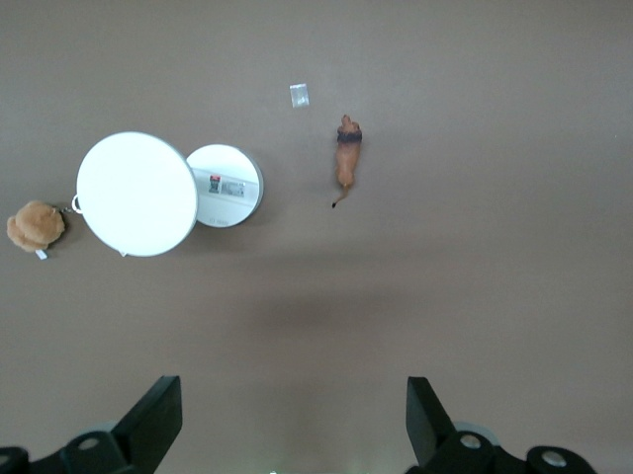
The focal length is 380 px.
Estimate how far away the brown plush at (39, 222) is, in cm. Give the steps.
Real size ≈ 8.0 cm
Edges: (14, 243), (57, 209)
Size in the image = √((57 − 14)² + (243 − 209)²) = 55 px
Distance from the camera = focal length × real size ÷ size in the image = 380 × 8.0 ÷ 55 = 55.3 cm
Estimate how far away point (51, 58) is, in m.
0.55
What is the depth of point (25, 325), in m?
0.63
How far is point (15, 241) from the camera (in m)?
0.57
